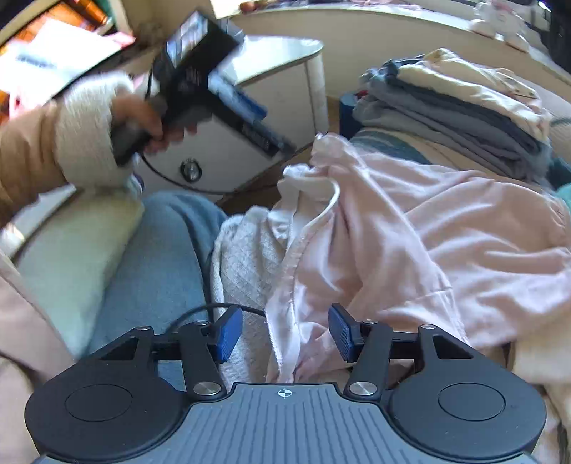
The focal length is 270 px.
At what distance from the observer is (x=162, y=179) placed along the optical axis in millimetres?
487

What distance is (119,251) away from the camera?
0.219 m

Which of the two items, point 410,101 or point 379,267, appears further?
point 410,101

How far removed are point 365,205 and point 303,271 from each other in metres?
0.087

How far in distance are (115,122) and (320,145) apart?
22.8 cm

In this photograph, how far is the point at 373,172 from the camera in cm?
29.4

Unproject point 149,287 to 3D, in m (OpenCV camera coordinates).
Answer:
(-0.122, 0.036, 0.212)

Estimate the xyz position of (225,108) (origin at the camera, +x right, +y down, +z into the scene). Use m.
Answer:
(-0.056, -0.124, 0.212)

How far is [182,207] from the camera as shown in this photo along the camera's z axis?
0.280m

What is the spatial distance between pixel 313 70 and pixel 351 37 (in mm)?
462

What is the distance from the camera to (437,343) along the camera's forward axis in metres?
0.075

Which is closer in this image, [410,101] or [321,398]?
[321,398]

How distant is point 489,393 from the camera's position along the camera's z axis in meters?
0.044

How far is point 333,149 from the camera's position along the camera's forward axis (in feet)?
0.918

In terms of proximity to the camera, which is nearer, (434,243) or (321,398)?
(321,398)

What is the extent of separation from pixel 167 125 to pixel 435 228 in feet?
0.911

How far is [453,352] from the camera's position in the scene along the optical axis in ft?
0.224

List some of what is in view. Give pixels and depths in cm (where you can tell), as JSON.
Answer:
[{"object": "white knitted blanket", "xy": [243, 257], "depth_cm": 27.1}, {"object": "black cable", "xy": [223, 305]}, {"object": "cream cabinet", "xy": [278, 82], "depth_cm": 49.8}, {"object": "crumpled pale pink garment", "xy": [446, 232], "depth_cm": 22.5}, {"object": "jeans-clad leg", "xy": [157, 257], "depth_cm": 23.2}]
